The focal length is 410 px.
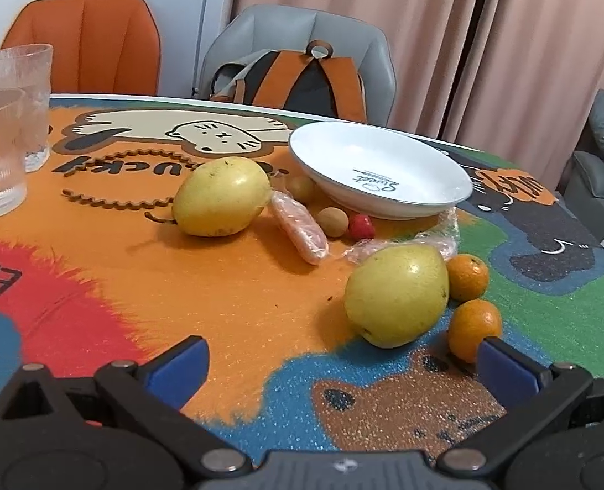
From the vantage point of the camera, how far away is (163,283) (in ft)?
0.91

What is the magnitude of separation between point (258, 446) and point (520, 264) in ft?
1.04

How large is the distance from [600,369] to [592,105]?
7.053 ft

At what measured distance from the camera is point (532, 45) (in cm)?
148.4

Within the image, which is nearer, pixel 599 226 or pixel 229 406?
pixel 229 406

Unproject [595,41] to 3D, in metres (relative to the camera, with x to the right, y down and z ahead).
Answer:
(1.426, -1.023, 1.466)

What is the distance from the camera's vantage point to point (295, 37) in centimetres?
94.7

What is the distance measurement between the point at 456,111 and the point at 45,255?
5.773 feet

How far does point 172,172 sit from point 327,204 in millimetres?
164

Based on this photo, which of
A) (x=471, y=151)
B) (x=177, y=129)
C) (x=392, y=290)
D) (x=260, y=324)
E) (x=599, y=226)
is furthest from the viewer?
(x=599, y=226)

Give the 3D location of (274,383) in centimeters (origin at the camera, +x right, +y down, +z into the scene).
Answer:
(-1.7, 7.9, 22.6)

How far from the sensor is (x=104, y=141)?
0.45 metres

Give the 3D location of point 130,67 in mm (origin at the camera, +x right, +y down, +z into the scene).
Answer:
(-478, -478, 978)

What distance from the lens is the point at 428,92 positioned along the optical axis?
1.65m

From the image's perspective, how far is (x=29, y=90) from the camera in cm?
31.2

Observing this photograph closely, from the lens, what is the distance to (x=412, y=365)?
9.90 inches

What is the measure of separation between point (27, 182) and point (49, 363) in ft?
0.79

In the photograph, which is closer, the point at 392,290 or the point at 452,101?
the point at 392,290

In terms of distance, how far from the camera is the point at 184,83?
1.14 meters

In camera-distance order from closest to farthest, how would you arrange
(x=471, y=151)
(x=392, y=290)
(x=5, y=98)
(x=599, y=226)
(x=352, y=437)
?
(x=352, y=437) < (x=392, y=290) < (x=5, y=98) < (x=471, y=151) < (x=599, y=226)

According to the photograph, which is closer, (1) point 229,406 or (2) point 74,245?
(1) point 229,406

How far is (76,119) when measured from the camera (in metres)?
0.50

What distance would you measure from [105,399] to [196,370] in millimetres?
43
